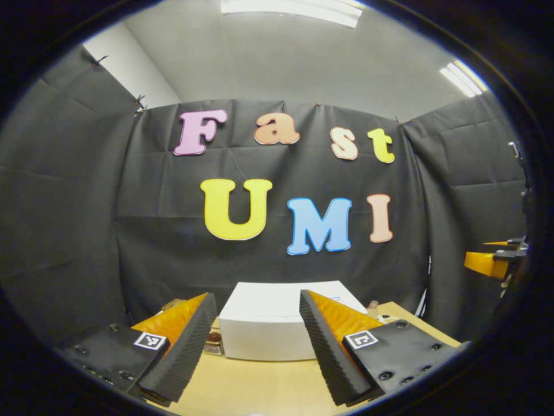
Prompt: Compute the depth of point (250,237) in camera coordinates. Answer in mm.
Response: 867

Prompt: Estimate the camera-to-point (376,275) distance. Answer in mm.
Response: 924

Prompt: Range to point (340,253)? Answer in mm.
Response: 940

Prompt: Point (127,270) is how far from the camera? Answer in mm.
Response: 658

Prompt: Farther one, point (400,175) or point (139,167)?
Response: point (400,175)

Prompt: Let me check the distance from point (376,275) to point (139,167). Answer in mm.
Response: 1524

